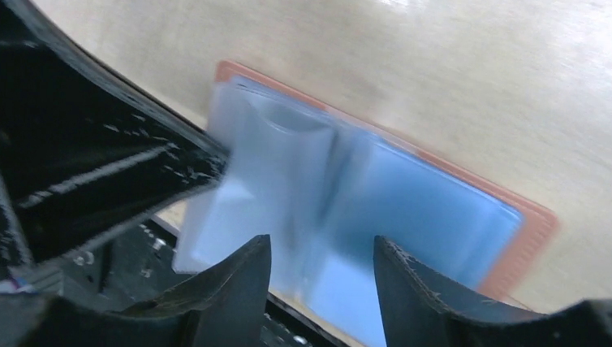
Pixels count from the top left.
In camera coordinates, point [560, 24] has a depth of 11.2 centimeters.
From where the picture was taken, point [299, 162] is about 16.1 centimeters away.
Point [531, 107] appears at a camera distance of 12.1 centimeters.
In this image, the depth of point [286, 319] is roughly 20.4 centimeters.
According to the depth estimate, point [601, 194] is 11.8 centimeters from the camera.
